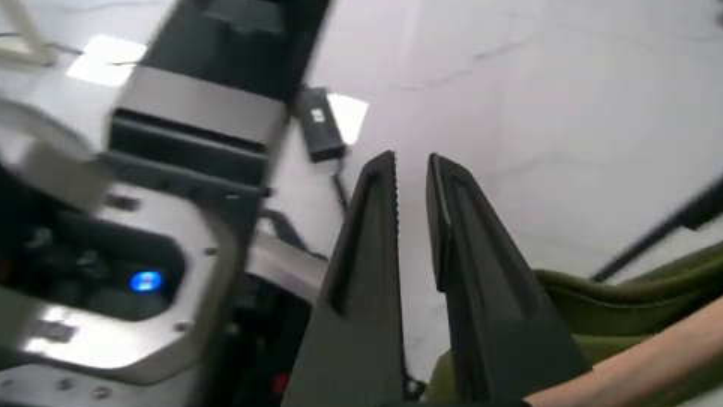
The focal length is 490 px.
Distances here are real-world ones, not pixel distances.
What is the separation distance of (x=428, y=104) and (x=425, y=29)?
313 millimetres

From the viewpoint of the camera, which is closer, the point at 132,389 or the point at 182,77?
the point at 132,389

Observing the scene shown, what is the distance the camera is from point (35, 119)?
1.297 feet

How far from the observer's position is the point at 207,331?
14.65 inches

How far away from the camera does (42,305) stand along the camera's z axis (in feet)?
1.15

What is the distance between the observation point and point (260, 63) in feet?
1.54

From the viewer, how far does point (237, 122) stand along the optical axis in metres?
0.43

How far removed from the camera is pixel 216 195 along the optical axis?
0.43 m

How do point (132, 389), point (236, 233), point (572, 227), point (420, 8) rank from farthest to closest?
point (420, 8), point (572, 227), point (236, 233), point (132, 389)

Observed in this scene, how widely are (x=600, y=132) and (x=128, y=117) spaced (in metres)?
1.34

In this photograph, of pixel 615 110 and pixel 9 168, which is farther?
pixel 615 110

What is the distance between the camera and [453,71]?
1.47m

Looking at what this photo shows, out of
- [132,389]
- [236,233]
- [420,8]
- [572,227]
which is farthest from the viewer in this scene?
[420,8]

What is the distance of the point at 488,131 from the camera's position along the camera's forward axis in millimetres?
1367

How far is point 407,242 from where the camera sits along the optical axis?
1.17 m

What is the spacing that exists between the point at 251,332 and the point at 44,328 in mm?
528

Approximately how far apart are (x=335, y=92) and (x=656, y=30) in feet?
3.85

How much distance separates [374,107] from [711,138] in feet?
3.36

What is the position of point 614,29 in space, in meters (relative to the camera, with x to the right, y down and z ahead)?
(0.876, -0.602, 1.626)

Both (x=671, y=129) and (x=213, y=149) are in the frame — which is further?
(x=671, y=129)

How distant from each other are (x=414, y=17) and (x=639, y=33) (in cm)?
79.3

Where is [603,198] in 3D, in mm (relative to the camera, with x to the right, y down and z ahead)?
(653, -13, 1288)

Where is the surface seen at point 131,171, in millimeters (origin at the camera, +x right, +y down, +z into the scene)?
(-200, -28, 428)
